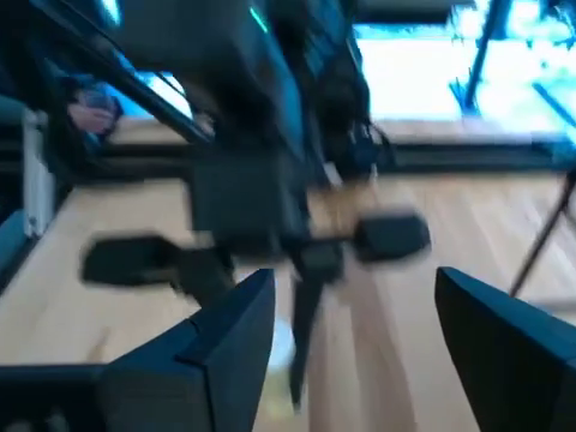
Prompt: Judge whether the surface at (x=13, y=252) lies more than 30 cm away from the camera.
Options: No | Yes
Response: Yes

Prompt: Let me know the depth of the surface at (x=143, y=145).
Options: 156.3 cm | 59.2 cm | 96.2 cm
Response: 59.2 cm

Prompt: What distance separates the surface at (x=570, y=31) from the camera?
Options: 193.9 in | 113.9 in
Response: 113.9 in

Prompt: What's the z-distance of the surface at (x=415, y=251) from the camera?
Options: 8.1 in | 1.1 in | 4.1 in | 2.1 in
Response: 8.1 in

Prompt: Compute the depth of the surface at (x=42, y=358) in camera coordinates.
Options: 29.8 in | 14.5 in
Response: 14.5 in

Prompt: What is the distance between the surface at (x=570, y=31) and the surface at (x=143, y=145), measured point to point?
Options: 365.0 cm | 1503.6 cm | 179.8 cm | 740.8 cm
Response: 365.0 cm

